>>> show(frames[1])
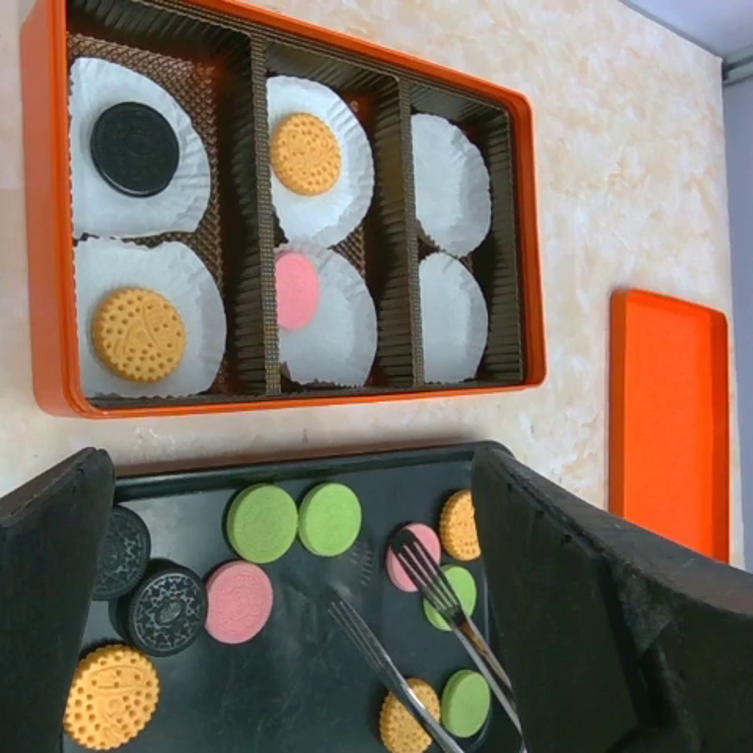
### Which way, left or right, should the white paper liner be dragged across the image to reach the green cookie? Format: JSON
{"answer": "right"}

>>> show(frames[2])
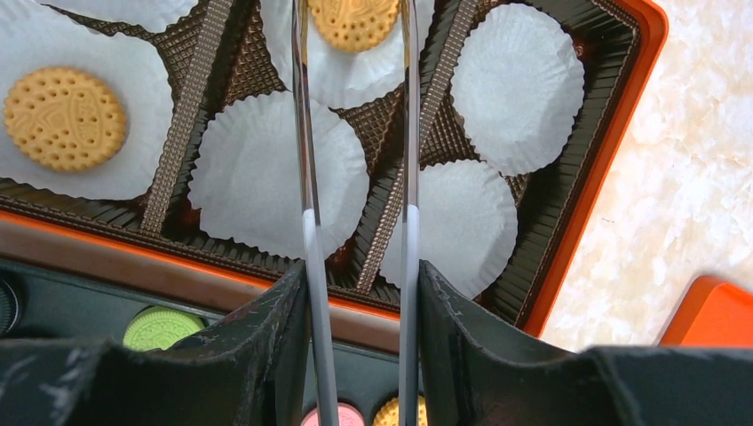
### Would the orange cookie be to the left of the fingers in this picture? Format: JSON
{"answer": true}

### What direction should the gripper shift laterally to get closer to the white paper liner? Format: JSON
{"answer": "left"}

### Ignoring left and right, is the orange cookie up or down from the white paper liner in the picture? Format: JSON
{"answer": "down"}

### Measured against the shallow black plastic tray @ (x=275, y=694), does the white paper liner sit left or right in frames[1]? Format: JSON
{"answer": "left"}

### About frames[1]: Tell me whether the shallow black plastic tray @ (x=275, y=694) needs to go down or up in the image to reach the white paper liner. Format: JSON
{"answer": "up"}

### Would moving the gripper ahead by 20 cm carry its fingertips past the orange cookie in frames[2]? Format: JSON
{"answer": true}

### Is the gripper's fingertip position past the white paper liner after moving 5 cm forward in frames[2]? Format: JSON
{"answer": false}

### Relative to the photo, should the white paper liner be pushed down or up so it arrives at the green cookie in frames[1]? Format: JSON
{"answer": "down"}

